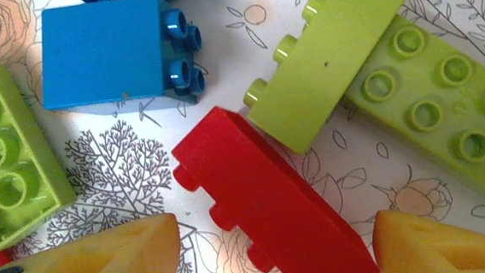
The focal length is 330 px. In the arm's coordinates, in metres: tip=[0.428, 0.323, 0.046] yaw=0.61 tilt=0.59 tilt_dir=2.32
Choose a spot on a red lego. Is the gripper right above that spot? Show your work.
Red lego: pixel (299, 235)
Where the gripper would land: (276, 228)
Offset right in the picture ≈ 0.006 m
Offset up in the picture ≈ -0.002 m
Picture right, in the arm's axes = (cos(yaw), sin(yaw)) = (cos(0.61), sin(0.61)) = (0.820, 0.573)
Picture up, in the arm's axes = (-sin(yaw), cos(yaw)) = (-0.573, 0.820)
Move = offset right · picture right + offset up · picture up = 0.006 · (0.820, 0.573) + (-0.002) · (-0.573, 0.820) = (0.006, 0.002) m
Target = tip + move = (0.428, 0.323) + (0.006, 0.002) = (0.434, 0.325) m
Distance to move = √(0.006² + 0.002²) = 0.006 m
Lined up (within 0.02 m)? 0.006 < 0.02, so yes
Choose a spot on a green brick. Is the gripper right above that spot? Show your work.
Green brick: pixel (348, 20)
Where the gripper would land: (276, 228)
Offset right in the picture ≈ 0.022 m
Offset up in the picture ≈ 0.057 m
Picture right, in the arm's axes = (cos(yaw), sin(yaw)) = (cos(0.61), sin(0.61)) = (0.820, 0.573)
Picture up, in the arm's axes = (-sin(yaw), cos(yaw)) = (-0.573, 0.820)
Move = offset right · picture right + offset up · picture up = 0.022 · (0.820, 0.573) + 0.057 · (-0.573, 0.820) = (-0.015, 0.059) m
Target = tip + move = (0.428, 0.323) + (-0.015, 0.059) = (0.413, 0.382) m
Distance to move = √((-0.015)² + 0.059²) = 0.061 m
Lined up (within 0.02 m)? 0.061 ≥ 0.02, so no
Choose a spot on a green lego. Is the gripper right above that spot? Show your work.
Green lego: pixel (33, 186)
Where the gripper would land: (276, 228)
Offset right in the picture ≈ -0.090 m
Offset up in the picture ≈ 0.009 m
Picture right, in the arm's axes = (cos(yaw), sin(yaw)) = (cos(0.61), sin(0.61)) = (0.820, 0.573)
Picture up, in the arm's axes = (-sin(yaw), cos(yaw)) = (-0.573, 0.820)
Move = offset right · picture right + offset up · picture up = -0.090 · (0.820, 0.573) + 0.009 · (-0.573, 0.820) = (-0.079, -0.044) m
Target = tip + move = (0.428, 0.323) + (-0.079, -0.044) = (0.349, 0.279) m
Distance to move = √((-0.079)² + (-0.044)²) = 0.090 m
Lined up (within 0.02 m)? 0.090 ≥ 0.02, so no
